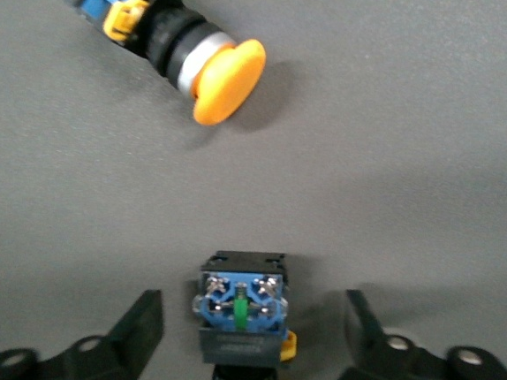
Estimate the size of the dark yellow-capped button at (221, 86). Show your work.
True span ≈ 3.6 cm
Edges: (195, 119), (257, 42)
Apparent span = sqrt((257 - 195)^2 + (119 - 42)^2) = 99 px
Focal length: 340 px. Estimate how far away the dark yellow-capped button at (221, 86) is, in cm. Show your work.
Distance from the camera = focal length * true span / apparent span = 340 * 3.6 / 99 = 12.4 cm
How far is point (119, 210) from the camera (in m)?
0.159
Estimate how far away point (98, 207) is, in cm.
16.0
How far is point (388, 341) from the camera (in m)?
0.109
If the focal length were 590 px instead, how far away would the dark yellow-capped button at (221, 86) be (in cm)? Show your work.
Distance from the camera = focal length * true span / apparent span = 590 * 3.6 / 99 = 21.5 cm
